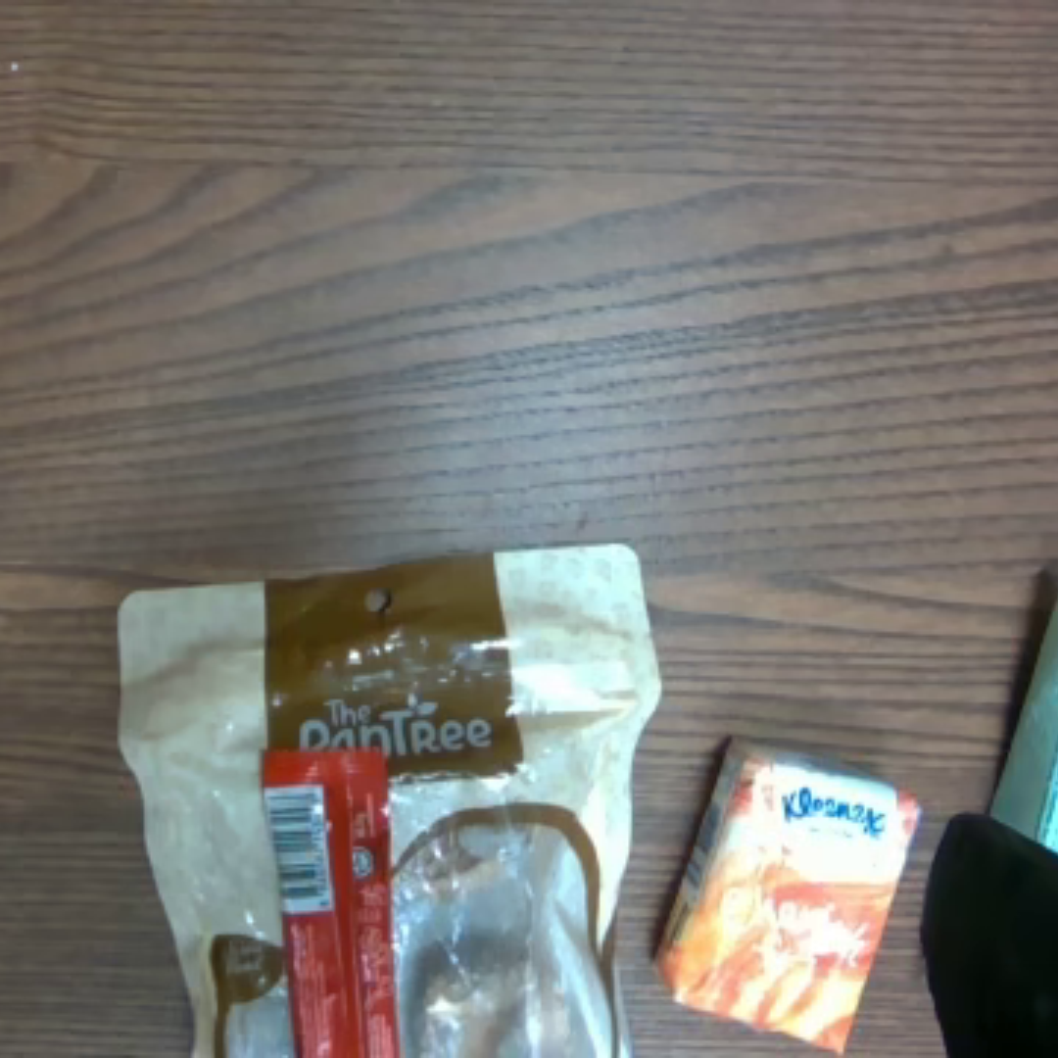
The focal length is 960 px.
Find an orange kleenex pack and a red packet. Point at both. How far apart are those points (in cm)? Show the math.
Orange kleenex pack: at (806, 827), depth: about 26.4 cm
Red packet: at (324, 789), depth: about 25.3 cm
Gap in the image plane: about 13.3 cm
Depth gap = 26.4 - 25.3 = 1.1 cm
Distance = sqrt(gap in the image plane^2 + depth gap^2) = sqrt(13.3^2 + 1.1^2) = 13.3 cm
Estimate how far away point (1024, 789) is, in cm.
27.8
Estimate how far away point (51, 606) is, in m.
0.285
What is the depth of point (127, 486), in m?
0.286
